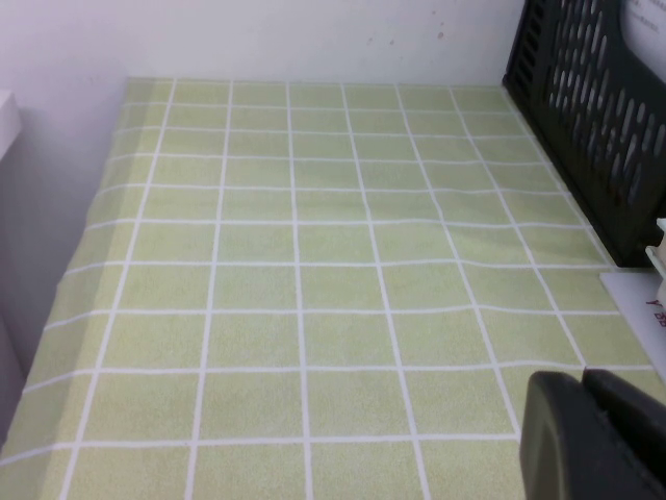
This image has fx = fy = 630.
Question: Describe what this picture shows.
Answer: A pale green surface with a grid of white lines lies mostly bare, with a black perforated object at the upper right and dark gripper fingers at the lower right.

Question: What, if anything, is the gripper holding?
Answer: Nothing visible

Question: depth of the spot at pixel column 118, row 472
Answer in millimetres.
Answer: From the viewpoint of this photo, the spot at pixel column 118, row 472 is 261 millimetres away.

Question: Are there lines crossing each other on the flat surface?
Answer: Yes, lines cross each other all over it.

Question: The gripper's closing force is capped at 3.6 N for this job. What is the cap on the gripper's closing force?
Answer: 3.6 N

